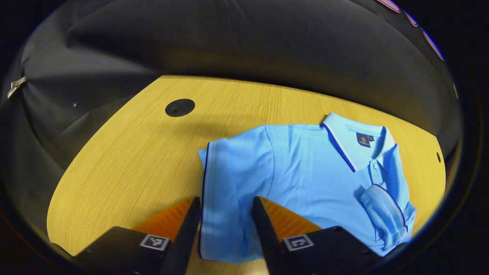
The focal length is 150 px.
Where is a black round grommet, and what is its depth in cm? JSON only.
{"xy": [180, 107], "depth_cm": 24.1}
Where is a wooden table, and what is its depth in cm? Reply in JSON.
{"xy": [131, 164], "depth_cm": 16.7}
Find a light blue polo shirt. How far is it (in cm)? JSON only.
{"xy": [316, 173], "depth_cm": 15.3}
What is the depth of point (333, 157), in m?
0.168
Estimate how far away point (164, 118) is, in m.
0.223
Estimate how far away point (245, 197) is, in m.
0.142
